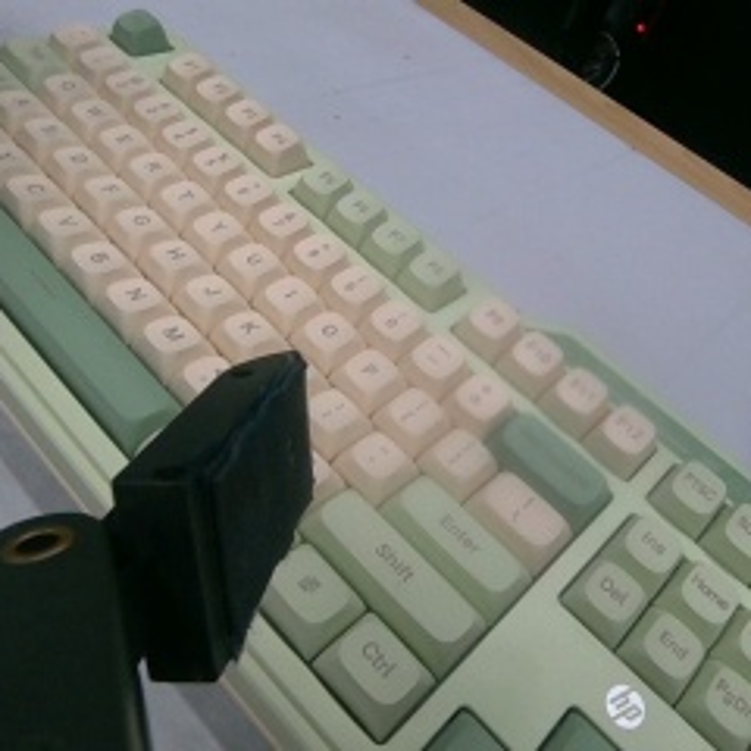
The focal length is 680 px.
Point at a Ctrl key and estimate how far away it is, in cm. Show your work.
Position in the image: (373, 674)
Endpoints: (342, 639), (407, 712)
Size in pixels = sqrt((407 - 342)**2 + (712 - 639)**2) = 98 px
Physical size ~ 2.1 cm
Distance from the camera = focal length * physical size / size in pixels = 680 * 2.1 / 98 = 14.6 cm
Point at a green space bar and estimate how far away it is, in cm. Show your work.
Position in the image: (98, 367)
Endpoints: (17, 328), (67, 284)
Size in pixels = sqrt((67 - 17)**2 + (328 - 284)**2) = 67 px
Physical size ~ 1.8 cm
Distance from the camera = focal length * physical size / size in pixels = 680 * 1.8 / 67 = 18.3 cm
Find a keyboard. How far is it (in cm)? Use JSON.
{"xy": [542, 589], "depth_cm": 17.9}
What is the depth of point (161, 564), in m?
0.068
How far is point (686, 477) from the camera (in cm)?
20.3
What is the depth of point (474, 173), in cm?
36.2
